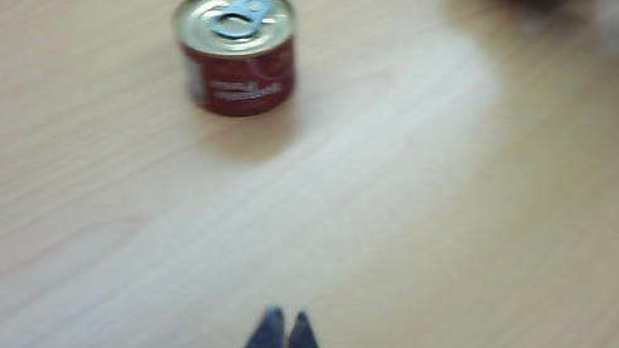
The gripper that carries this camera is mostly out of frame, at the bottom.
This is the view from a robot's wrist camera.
Q: Please say if the silver pull-tab lid at column 253, row 9 is on the left or right of the tool. Use a full sentence.
A: To center on the silver pull-tab lid at column 253, row 9, the arm must translate left.
Q: Compute the distance from the fingertips to the can at column 234, row 29. Round it. Use a full sentence.
A: The can at column 234, row 29 lies roughly 17 cm from the fingertips.
Q: What's the along-axis gap between the gripper tips and the silver pull-tab lid at column 253, row 9? Round it. Use a full sentence.
A: Projected onto the approach axis, the distance from the fingertips to the silver pull-tab lid at column 253, row 9 comes to 18 cm.
